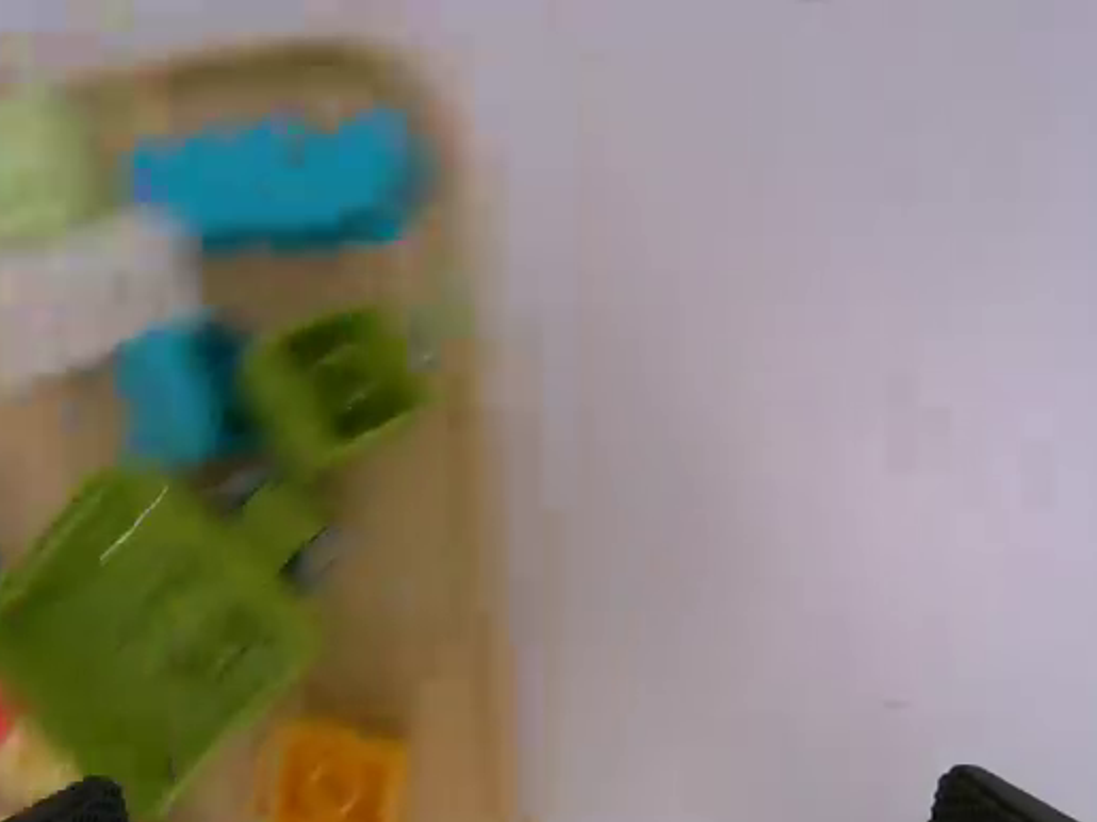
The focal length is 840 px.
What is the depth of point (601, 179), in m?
0.203
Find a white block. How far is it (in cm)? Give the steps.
Pixel: (56, 305)
Endpoints: (63, 237), (104, 356)
Apparent span = √((104 - 63)² + (356 - 237)²) = 126 px
Actual span ≈ 3.3 cm
Depth = focal length × actual span / apparent span = 840 × 3.3 / 126 = 22.0 cm
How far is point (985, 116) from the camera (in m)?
0.188
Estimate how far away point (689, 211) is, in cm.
20.1
